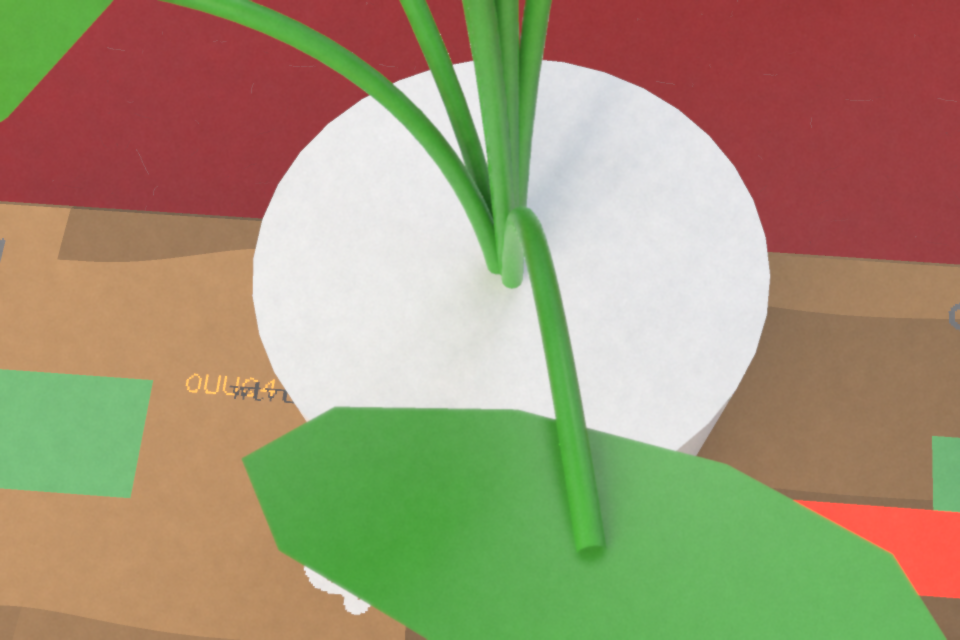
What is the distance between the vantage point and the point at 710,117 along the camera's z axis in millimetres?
1515

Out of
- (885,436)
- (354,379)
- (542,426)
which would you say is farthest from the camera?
(885,436)

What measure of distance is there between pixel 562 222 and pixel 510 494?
12.5cm

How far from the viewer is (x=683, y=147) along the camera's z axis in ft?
1.287

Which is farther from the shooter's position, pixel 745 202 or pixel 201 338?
pixel 201 338

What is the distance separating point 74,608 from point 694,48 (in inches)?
45.82

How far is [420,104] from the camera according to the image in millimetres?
399

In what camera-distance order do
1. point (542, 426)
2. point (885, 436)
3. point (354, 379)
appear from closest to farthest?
point (542, 426)
point (354, 379)
point (885, 436)

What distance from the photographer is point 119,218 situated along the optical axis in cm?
49.0

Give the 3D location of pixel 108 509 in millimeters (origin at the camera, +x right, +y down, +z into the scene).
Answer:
(-82, 42, 452)

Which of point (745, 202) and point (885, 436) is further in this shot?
point (885, 436)

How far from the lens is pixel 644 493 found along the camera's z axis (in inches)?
10.60

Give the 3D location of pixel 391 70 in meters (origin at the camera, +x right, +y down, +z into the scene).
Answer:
(-0.067, -0.188, 1.543)

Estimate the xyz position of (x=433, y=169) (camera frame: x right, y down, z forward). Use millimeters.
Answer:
(-9, -29, 391)

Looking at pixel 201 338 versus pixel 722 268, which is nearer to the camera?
pixel 722 268

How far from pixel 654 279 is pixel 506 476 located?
117mm

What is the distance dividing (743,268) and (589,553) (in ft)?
0.421

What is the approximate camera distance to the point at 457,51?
1.550 meters

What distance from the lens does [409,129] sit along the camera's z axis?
0.342 metres

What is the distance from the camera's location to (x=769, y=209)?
147.4 centimetres

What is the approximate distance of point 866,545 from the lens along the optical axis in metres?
0.268

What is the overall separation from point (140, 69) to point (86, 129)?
6.5cm

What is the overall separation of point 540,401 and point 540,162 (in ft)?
0.169
